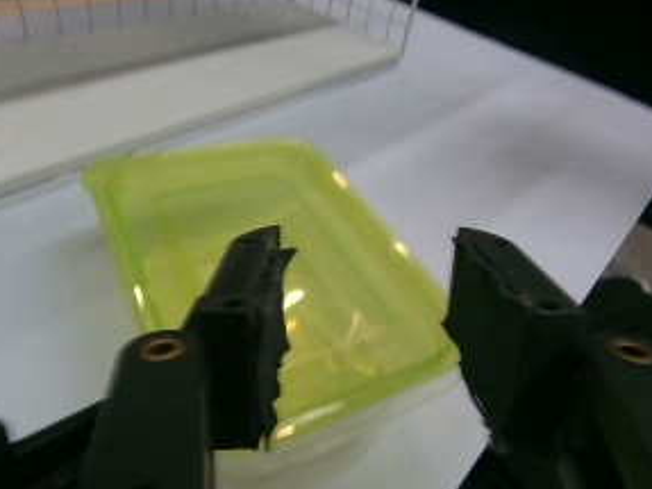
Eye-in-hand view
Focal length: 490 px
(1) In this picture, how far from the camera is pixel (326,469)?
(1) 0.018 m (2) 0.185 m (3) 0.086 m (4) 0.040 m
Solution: 2
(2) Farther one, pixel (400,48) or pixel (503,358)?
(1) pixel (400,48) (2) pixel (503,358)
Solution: 1
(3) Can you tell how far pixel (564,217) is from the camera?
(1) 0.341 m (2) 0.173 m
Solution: 1
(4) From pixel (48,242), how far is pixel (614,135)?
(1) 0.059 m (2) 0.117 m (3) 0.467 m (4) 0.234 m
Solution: 3
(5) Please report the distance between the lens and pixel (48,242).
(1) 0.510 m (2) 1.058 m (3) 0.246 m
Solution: 3
